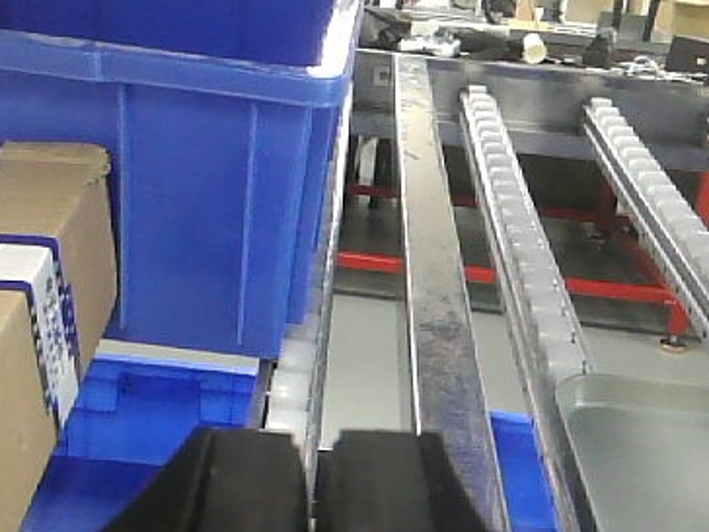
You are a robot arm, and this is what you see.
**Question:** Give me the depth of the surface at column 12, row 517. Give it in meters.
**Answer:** approx. 0.381 meters

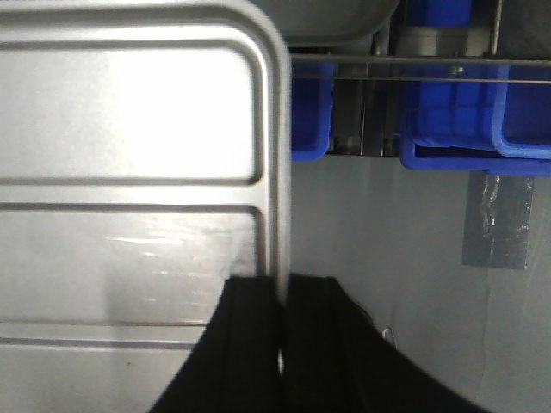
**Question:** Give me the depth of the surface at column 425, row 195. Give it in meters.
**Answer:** approx. 1.053 meters

